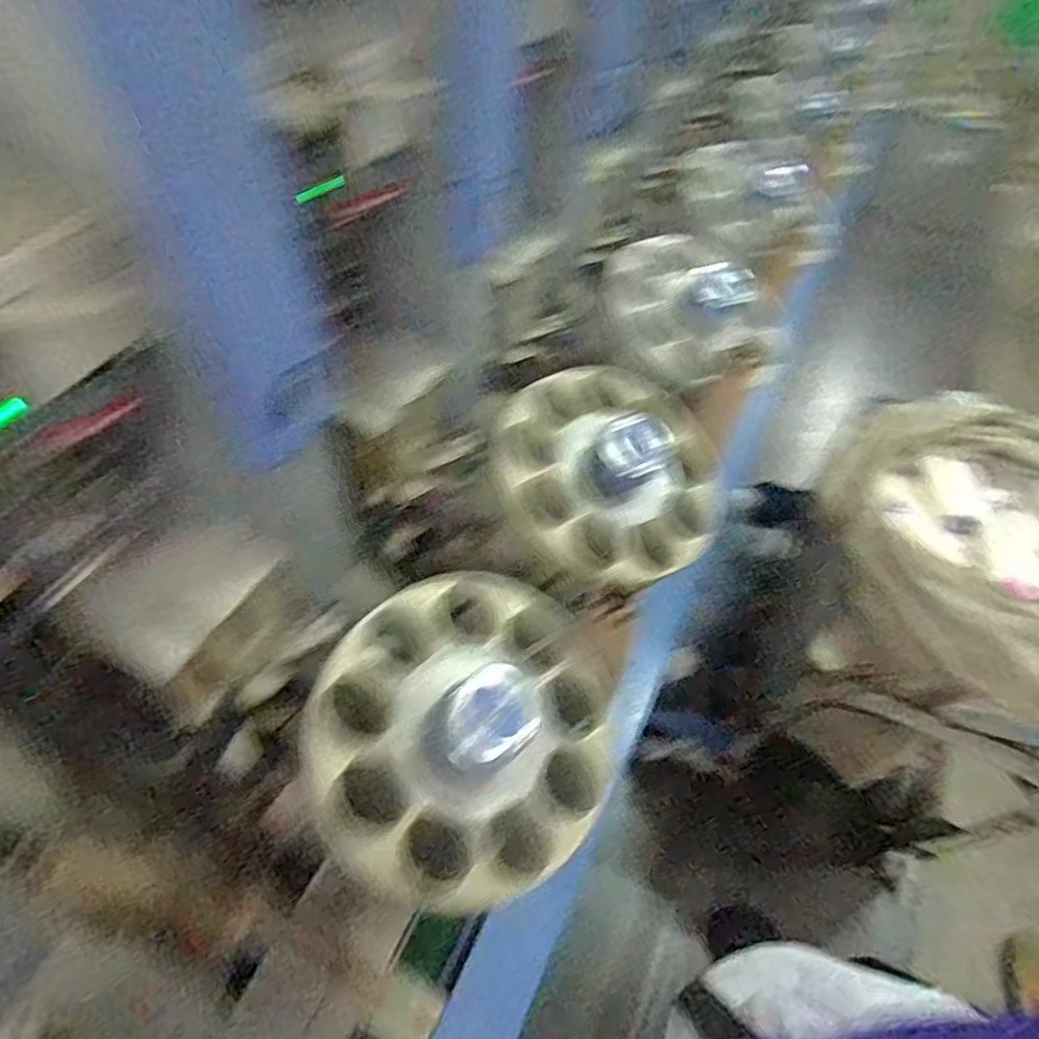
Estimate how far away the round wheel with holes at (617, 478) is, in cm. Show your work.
Opposite edges: (492, 478), (716, 478)
Real size ≈ 24.4 cm
Apparent size = 716 - 492 = 224 px
Focal length ≈ 670 px
Distance from the camera = focal length * real size / apparent size = 670 * 24.4 / 224 = 73.0 cm
